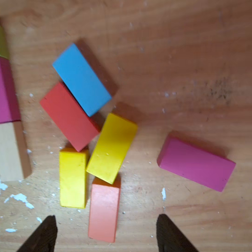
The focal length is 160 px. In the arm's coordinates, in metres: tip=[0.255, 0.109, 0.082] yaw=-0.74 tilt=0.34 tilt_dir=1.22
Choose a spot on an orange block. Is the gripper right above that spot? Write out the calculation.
Orange block: at (104, 230)
Spot straight below the gripper: (116, 179)
Offset right in the picture ~ -0.012 m
Offset up in the picture ~ -0.056 m
Picture right, in the arm's axes = (cos(yaw), sin(yaw)) = (cos(-0.74), sin(-0.74)) = (0.738, -0.674)
Picture up, in the arm's axes = (-sin(yaw), cos(yaw)) = (0.674, 0.738)
Move = offset right * picture right + offset up * picture up = -0.012 * (0.738, -0.674) + (-0.056) * (0.674, 0.738) = (-0.047, -0.033) m
New position = tip + move = (0.255, 0.109) + (-0.047, -0.033) = (0.208, 0.076) m
Length of the move = sqrt((-0.047)**2 + (-0.033)**2) = 0.057 m
Lined up (within 0.02 m)? 0.057 >= 0.02, so no
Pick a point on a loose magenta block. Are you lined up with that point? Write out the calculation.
Loose magenta block: at (196, 164)
Spot straight below the gripper: (116, 179)
Offset right in the picture ~ 0.074 m
Offset up in the picture ~ 0.019 m
Picture right, in the arm's axes = (cos(yaw), sin(yaw)) = (cos(-0.74), sin(-0.74)) = (0.738, -0.674)
Picture up, in the arm's axes = (-sin(yaw), cos(yaw)) = (0.674, 0.738)
Move = offset right * picture right + offset up * picture up = 0.074 * (0.738, -0.674) + 0.019 * (0.674, 0.738) = (0.067, -0.036) m
New position = tip + move = (0.255, 0.109) + (0.067, -0.036) = (0.322, 0.073) m
Length of the move = sqrt(0.067**2 + (-0.036)**2) = 0.076 m
Lined up (within 0.02 m)? 0.076 >= 0.02, so no
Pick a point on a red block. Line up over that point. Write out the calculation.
Red block: at (68, 116)
Spot straight below the gripper: (116, 179)
Offset right in the picture ~ -0.048 m
Offset up in the picture ~ 0.058 m
Picture right, in the arm's axes = (cos(yaw), sin(yaw)) = (cos(-0.74), sin(-0.74)) = (0.738, -0.674)
Picture up, in the arm's axes = (-sin(yaw), cos(yaw)) = (0.674, 0.738)
Move = offset right * picture right + offset up * picture up = -0.048 * (0.738, -0.674) + 0.058 * (0.674, 0.738) = (0.004, 0.075) m
New position = tip + move = (0.255, 0.109) + (0.004, 0.075) = (0.259, 0.184) m
Length of the move = sqrt(0.004**2 + 0.075**2) = 0.075 m
Lined up before moving (within 0.02 m)? 0.075 >= 0.02, so no
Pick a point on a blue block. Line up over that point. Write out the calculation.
Blue block: at (81, 79)
Spot straight below the gripper: (116, 179)
Offset right in the picture ~ -0.035 m
Offset up in the picture ~ 0.091 m
Picture right, in the arm's axes = (cos(yaw), sin(yaw)) = (cos(-0.74), sin(-0.74)) = (0.738, -0.674)
Picture up, in the arm's axes = (-sin(yaw), cos(yaw)) = (0.674, 0.738)
Move = offset right * picture right + offset up * picture up = -0.035 * (0.738, -0.674) + 0.091 * (0.674, 0.738) = (0.036, 0.091) m
New position = tip + move = (0.255, 0.109) + (0.036, 0.091) = (0.291, 0.200) m
Length of the move = sqrt(0.036**2 + 0.091**2) = 0.098 m
Lined up before moving (within 0.02 m)? 0.098 >= 0.02, so no
